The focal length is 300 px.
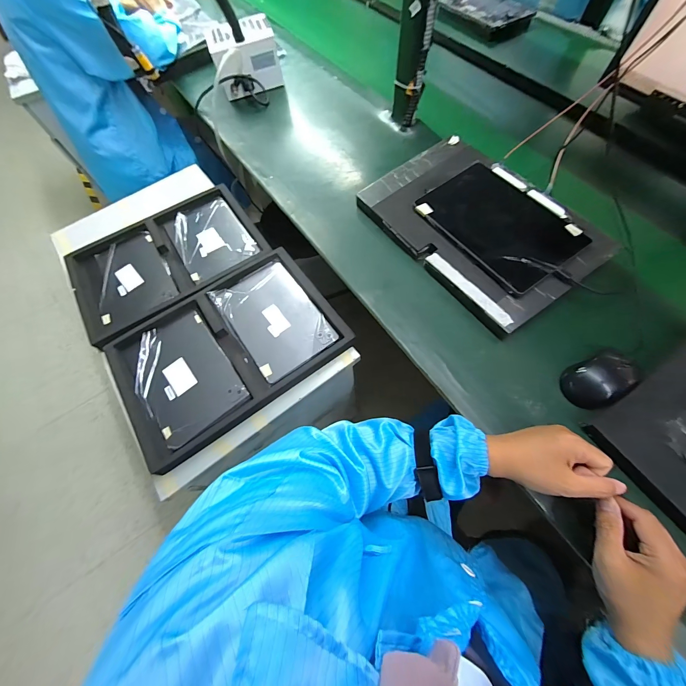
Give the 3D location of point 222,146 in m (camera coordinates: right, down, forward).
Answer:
(-0.299, -0.489, 0.750)

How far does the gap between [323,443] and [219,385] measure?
11.74 inches

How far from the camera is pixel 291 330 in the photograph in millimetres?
628

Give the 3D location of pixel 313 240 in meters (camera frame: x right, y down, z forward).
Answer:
(-0.059, -0.204, 0.598)

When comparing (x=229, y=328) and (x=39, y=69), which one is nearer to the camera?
(x=229, y=328)

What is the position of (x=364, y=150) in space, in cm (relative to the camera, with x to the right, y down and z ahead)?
(5.0, -44.0, 69.0)

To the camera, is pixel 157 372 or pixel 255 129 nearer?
pixel 157 372

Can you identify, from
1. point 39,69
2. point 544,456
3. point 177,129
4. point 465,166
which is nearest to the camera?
point 544,456

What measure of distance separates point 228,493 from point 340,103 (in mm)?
900

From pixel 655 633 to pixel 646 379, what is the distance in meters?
0.288

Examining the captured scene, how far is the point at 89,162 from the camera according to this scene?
0.919 metres

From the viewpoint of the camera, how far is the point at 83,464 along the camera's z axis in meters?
1.101

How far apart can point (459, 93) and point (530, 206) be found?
2.092 ft

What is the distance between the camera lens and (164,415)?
564 millimetres

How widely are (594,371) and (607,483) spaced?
6.98 inches

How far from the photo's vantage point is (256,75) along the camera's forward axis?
0.748m

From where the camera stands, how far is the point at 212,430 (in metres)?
0.544

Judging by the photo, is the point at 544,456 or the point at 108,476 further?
the point at 108,476

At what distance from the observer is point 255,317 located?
0.641m

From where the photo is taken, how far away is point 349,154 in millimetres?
690

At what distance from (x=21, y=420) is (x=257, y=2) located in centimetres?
175.6

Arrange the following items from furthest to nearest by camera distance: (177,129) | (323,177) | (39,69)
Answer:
(177,129) > (39,69) > (323,177)

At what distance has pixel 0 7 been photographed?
27.60 inches
